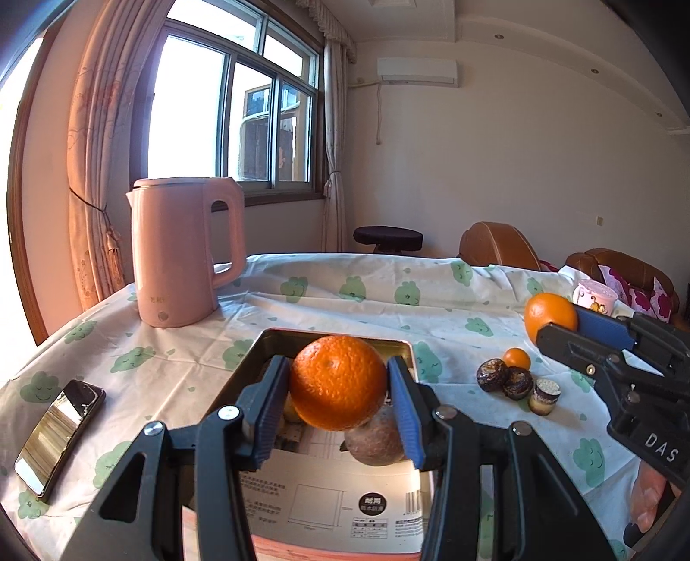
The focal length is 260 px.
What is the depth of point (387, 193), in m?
2.414
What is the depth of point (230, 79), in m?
1.038
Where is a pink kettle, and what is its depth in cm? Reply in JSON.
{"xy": [176, 279], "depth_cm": 32.2}
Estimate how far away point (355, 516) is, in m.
0.126
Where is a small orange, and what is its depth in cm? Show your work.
Pixel: (339, 376)
Edge pixels: (289, 382), (387, 382)
Apparent span = 387 - 289 = 98 px
Real span ≈ 4.2 cm
Depth = focal length · real span / apparent span = 260 · 4.2 / 98 = 11.1 cm
